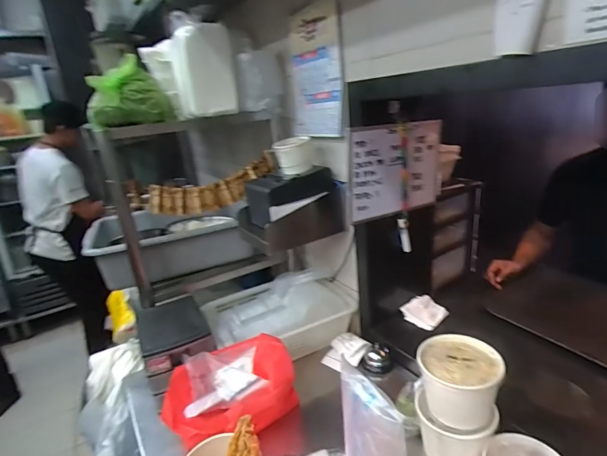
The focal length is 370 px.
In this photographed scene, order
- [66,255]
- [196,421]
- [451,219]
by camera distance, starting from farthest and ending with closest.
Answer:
[66,255], [451,219], [196,421]

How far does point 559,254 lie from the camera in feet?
3.991

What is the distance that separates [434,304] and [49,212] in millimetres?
1919

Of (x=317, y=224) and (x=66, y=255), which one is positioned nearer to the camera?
(x=317, y=224)

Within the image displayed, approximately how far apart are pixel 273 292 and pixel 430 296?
46.2cm

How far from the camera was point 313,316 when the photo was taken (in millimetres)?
1004

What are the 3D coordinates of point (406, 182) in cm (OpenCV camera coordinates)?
(26.2, -11.6, 95.2)

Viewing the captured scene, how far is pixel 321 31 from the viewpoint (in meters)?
0.910

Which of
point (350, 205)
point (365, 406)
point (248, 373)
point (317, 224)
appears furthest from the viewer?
point (317, 224)

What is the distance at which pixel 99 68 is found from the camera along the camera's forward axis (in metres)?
1.223

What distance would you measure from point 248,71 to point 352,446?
0.924m

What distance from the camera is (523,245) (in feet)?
4.167

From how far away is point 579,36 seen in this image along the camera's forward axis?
0.482m

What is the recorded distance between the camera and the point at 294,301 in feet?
3.441

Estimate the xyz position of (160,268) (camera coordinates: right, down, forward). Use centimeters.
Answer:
(-42.6, 12.0, 111.1)

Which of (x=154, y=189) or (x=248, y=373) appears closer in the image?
(x=248, y=373)

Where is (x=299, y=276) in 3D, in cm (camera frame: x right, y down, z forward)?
(-1.2, 14.8, 113.6)

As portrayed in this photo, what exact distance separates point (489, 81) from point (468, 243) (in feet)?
2.404

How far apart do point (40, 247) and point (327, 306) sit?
1.889 metres

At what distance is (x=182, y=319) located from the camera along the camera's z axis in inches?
37.01

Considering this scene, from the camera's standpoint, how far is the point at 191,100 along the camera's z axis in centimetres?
98.6

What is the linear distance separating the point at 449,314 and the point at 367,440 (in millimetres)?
615
